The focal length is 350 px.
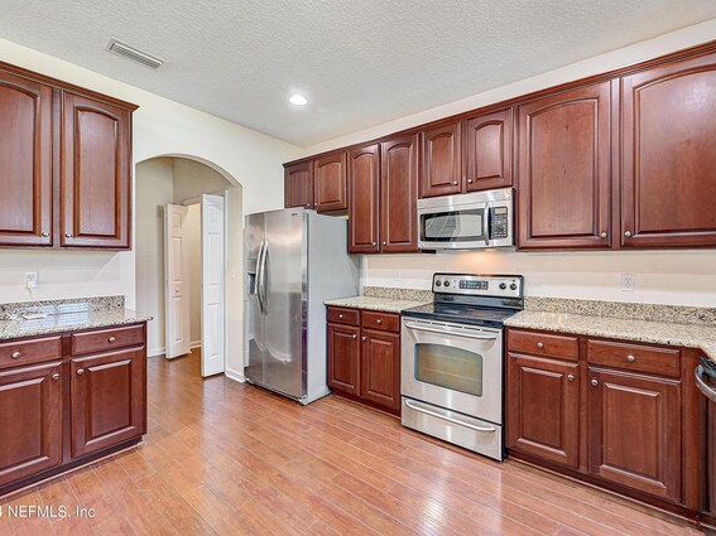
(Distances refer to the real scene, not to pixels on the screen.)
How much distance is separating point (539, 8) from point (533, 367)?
6.85 feet

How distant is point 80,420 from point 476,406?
252 centimetres

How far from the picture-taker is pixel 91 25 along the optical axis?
2125mm

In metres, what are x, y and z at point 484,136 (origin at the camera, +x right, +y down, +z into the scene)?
(0.95, -0.99, 2.64)

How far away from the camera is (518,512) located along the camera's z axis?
184 cm

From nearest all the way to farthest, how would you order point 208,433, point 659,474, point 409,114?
point 659,474 < point 208,433 < point 409,114

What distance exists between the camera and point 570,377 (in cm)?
204

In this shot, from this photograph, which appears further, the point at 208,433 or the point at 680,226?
the point at 208,433

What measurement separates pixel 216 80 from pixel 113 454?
279cm

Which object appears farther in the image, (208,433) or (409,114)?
(409,114)

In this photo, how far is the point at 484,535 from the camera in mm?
1691

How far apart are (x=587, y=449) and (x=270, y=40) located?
3126 mm

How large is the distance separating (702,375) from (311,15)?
2.69 metres

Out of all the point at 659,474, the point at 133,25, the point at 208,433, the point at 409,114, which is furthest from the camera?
the point at 409,114

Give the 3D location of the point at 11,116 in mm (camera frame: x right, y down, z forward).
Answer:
(-2057, -902, 2112)

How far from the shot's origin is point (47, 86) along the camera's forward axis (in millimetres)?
2216

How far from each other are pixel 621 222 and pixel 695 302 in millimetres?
655

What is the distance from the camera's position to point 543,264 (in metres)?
2.68

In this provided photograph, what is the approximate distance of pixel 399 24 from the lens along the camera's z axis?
2.10 metres

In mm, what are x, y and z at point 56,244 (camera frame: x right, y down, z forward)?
(-1943, -155, 2285)

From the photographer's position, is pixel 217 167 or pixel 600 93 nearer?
pixel 600 93

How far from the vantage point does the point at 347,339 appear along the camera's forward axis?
3200 mm

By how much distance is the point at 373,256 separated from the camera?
375cm
